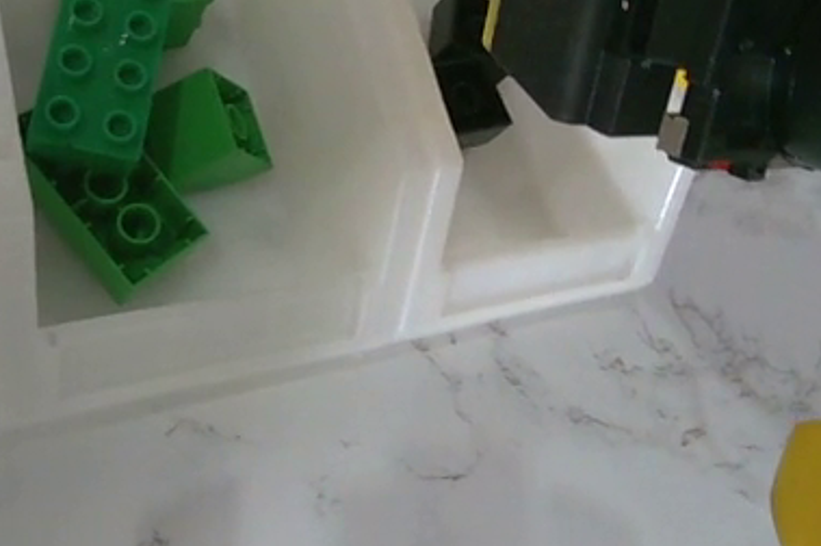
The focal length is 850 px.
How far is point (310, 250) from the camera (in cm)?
29.6
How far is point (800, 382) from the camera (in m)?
0.388
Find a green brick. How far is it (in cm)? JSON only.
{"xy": [92, 111], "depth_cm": 24.2}
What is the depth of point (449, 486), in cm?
29.6
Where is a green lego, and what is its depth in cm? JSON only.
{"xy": [206, 144], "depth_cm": 27.4}
